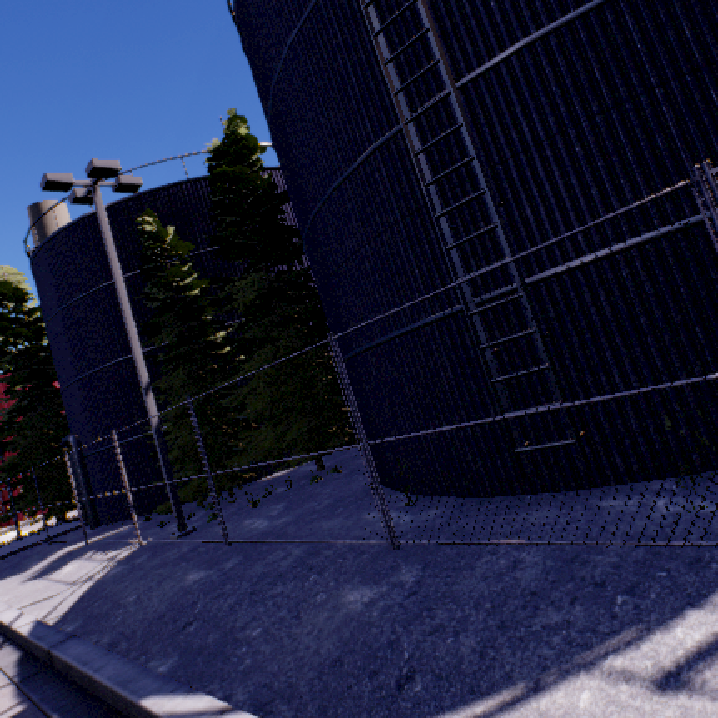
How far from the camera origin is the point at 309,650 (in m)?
6.28

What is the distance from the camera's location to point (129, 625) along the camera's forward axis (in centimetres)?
983

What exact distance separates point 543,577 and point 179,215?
20.3 meters

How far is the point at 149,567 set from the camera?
1281 cm

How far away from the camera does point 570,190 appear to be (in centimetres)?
665

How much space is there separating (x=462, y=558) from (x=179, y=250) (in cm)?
1675

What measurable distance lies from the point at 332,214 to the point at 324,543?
6.01m

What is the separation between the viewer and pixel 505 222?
7.31m

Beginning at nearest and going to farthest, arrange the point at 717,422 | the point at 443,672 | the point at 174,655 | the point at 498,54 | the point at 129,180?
the point at 443,672
the point at 717,422
the point at 498,54
the point at 174,655
the point at 129,180

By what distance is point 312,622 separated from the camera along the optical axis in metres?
6.92

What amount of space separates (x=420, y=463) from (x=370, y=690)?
5008 mm

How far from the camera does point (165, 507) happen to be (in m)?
18.5

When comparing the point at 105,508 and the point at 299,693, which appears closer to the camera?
the point at 299,693

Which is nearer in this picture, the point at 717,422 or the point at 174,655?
the point at 717,422

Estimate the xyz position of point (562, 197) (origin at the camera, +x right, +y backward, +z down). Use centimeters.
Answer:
(275, -674, -219)

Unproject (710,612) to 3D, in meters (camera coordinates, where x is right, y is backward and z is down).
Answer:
(2.63, -3.98, 1.86)

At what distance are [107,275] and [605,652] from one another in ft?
73.7

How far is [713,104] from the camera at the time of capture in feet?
18.7

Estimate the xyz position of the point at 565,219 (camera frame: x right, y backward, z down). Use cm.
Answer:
(280, -677, -190)

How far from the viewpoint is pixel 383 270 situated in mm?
9381

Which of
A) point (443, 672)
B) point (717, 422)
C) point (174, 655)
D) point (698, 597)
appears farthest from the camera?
point (174, 655)

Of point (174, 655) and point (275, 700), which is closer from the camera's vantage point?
point (275, 700)

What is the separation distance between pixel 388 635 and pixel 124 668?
10.2 ft
